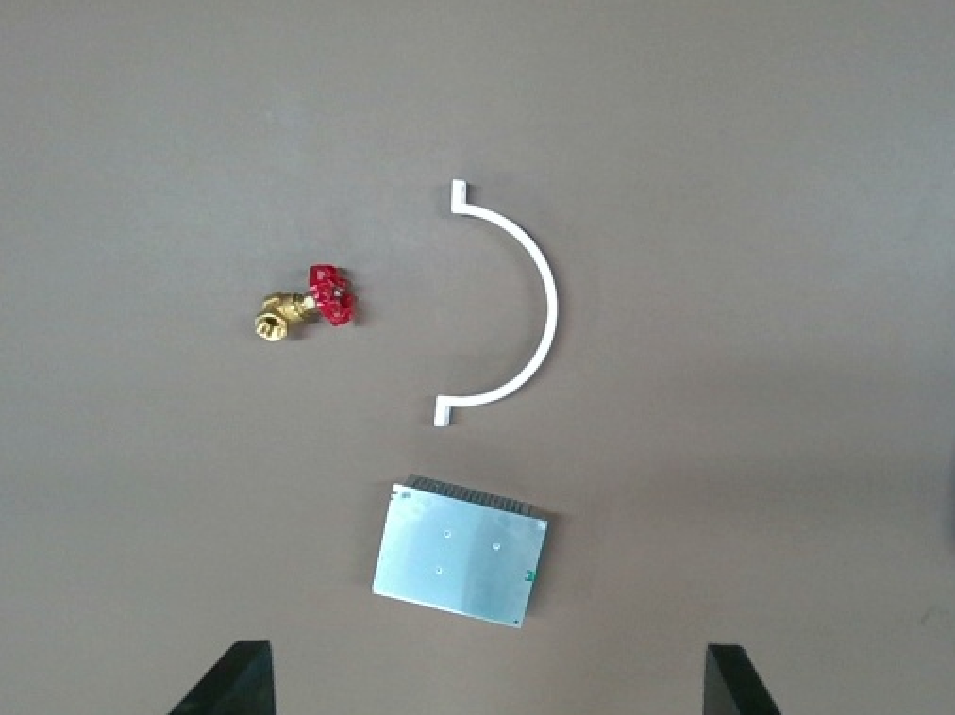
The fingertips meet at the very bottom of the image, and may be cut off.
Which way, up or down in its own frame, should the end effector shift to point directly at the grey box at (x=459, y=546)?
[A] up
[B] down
[B] down
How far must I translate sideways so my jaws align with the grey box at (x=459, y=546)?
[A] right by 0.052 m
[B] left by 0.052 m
[B] left by 0.052 m
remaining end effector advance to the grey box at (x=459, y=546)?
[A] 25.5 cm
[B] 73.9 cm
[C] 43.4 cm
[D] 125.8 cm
[C] 43.4 cm
